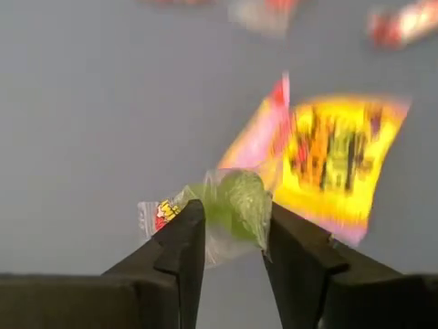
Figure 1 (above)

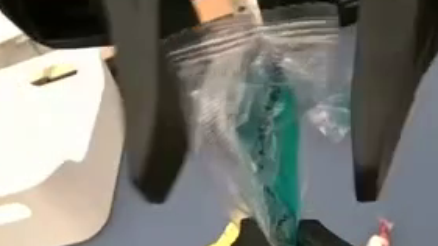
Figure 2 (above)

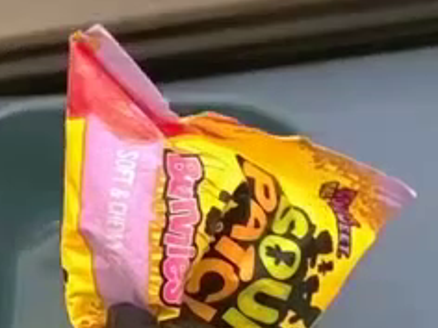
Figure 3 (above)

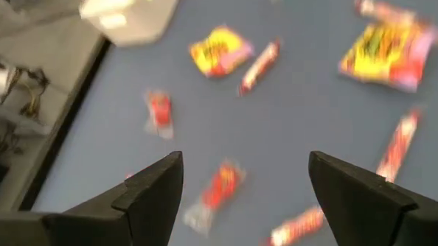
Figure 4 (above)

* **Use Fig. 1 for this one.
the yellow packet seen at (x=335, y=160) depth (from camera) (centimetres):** 14
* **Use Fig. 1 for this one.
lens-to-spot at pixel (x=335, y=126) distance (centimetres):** 15
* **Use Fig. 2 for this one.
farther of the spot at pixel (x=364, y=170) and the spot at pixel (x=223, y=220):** spot at pixel (x=223, y=220)
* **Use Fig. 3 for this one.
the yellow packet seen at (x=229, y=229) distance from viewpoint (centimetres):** 11
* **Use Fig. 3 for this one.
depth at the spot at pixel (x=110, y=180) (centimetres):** 11
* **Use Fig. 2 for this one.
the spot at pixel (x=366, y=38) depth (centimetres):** 9
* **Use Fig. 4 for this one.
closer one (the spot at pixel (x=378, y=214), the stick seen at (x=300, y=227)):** spot at pixel (x=378, y=214)
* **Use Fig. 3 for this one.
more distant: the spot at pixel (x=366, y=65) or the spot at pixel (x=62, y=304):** spot at pixel (x=366, y=65)
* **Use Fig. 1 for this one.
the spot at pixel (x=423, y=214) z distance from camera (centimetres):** 15
